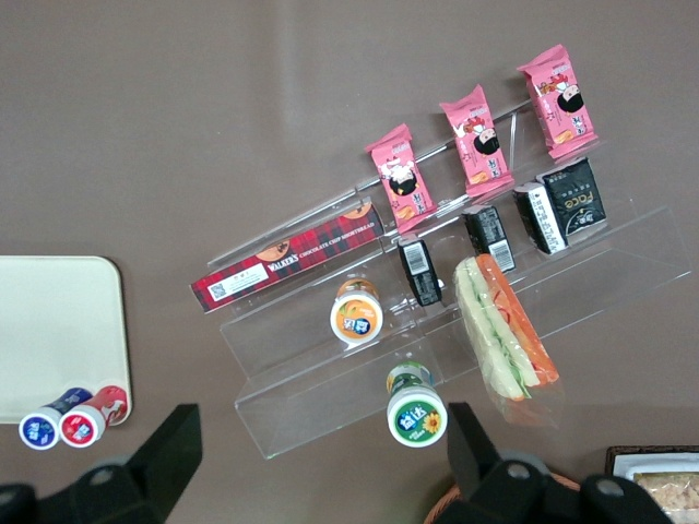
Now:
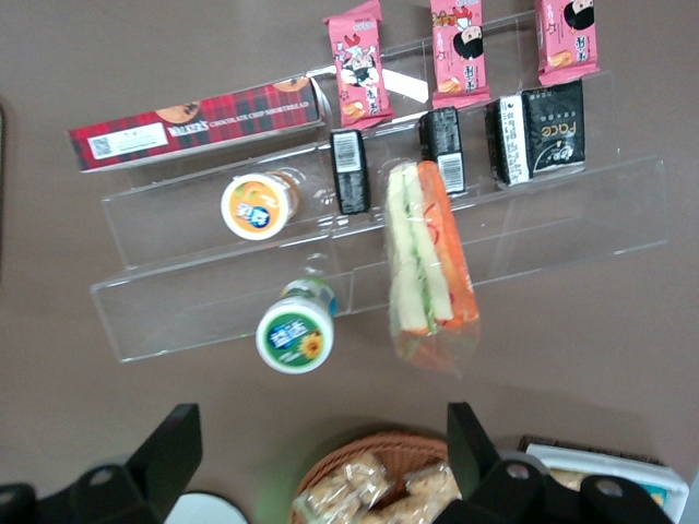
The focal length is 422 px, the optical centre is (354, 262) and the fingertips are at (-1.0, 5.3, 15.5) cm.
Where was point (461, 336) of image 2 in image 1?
[549, 393]
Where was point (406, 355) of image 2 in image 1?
[510, 417]
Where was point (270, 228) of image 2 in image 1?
[371, 333]
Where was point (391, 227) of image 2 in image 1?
[470, 316]
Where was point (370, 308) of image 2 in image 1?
[459, 375]
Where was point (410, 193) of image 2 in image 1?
[477, 285]
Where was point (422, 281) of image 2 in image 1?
[507, 357]
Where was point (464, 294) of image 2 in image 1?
[543, 360]
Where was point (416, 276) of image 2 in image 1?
[502, 354]
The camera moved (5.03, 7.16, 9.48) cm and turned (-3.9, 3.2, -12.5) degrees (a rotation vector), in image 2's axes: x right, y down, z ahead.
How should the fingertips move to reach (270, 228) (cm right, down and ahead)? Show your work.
In image 1: (371, 333)
Lens distortion: small
With the camera's turn undone = (371, 333) rotated by (3.9, -3.2, 12.5) degrees = (335, 303)
Shift in y = 303 - 228 = 75 px
Pixels from centre = 303 - 262 = 41 px
Depth = (focal length * move down - pixels from centre * move ahead) / shift = (422 * 7.16 - 41 * 9.48) / 75 = (3021.52 - 388.68) / 75 = 2632.84 / 75 = 35.1 cm
Right of the camera = (x - centre x) * depth / focal length = (270 - 354) * 35.1 / 422 = -7.0 cm
Down from the camera = (y - centre y) * depth / focal length = (228 - 262) * 35.1 / 422 = -2.8 cm
Offset = (right, down, depth) - fingertips = (-7.0, -2.8, 35.1) - (-1.0, 5.3, 15.5) = (-6.0, -8.1, 19.6) cm
Between the fingers? no
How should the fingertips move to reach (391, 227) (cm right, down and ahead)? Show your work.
In image 1: (470, 316)
Lens distortion: small
With the camera's turn undone = (470, 316) rotated by (3.9, -3.2, 12.5) degrees = (433, 307)
Shift in y = 307 - 227 = 80 px
Pixels from centre = 307 - 262 = 45 px
Depth = (focal length * move down - pixels from centre * move ahead) / shift = (422 * 7.16 - 45 * 9.48) / 80 = (3021.52 - 426.6) / 80 = 2594.92 / 80 = 32.4 cm
Right of the camera = (x - centre x) * depth / focal length = (391 - 354) * 32.4 / 422 = 2.8 cm
Down from the camera = (y - centre y) * depth / focal length = (227 - 262) * 32.4 / 422 = -2.7 cm
Offset = (right, down, depth) - fingertips = (2.8, -2.7, 32.4) - (-1.0, 5.3, 15.5) = (3.8, -8.0, 16.9) cm
Between the fingers? no
